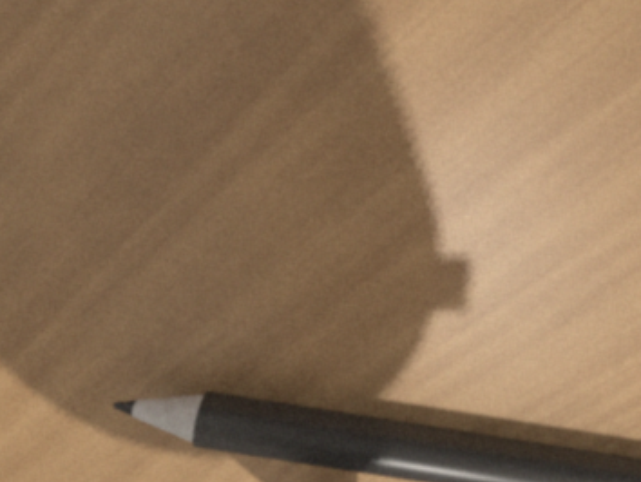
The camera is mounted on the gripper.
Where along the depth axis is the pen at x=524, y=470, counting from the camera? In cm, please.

8.0 cm

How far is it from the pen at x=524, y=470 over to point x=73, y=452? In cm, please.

9.1 cm

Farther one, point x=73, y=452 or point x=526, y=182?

point x=73, y=452

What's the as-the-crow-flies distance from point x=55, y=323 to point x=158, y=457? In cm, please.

3.5 cm

